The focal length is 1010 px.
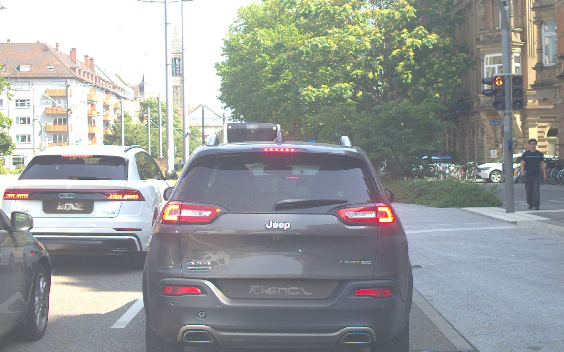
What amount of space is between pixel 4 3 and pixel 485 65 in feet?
153

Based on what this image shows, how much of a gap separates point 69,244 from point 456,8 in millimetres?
67401

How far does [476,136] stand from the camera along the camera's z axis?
228ft

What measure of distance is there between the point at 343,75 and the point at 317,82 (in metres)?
1.73

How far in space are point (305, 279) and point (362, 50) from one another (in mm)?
58432

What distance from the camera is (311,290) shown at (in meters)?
6.36

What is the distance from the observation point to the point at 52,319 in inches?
334

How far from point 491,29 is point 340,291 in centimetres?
5704

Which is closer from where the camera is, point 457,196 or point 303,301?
point 303,301

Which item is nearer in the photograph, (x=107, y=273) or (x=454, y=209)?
(x=107, y=273)

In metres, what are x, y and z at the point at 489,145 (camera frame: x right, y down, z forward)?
(13.54, -1.72, 65.02)

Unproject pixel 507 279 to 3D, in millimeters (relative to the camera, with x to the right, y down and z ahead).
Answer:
(2726, 1283, 12063)

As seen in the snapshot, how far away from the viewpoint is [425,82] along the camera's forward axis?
64.8 metres

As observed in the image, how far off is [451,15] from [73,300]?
61250 millimetres

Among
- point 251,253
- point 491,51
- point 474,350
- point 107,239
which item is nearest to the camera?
point 251,253

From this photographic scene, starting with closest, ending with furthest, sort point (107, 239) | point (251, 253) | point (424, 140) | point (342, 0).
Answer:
point (251, 253)
point (107, 239)
point (424, 140)
point (342, 0)

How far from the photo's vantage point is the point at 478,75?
6901 cm

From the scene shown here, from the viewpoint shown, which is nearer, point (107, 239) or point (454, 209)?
point (107, 239)

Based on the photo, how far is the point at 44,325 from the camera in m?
8.15

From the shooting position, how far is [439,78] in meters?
63.0

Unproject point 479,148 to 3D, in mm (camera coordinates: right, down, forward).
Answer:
(13591, -1613, 68715)

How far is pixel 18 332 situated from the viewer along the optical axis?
763 centimetres

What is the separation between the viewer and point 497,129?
203 feet
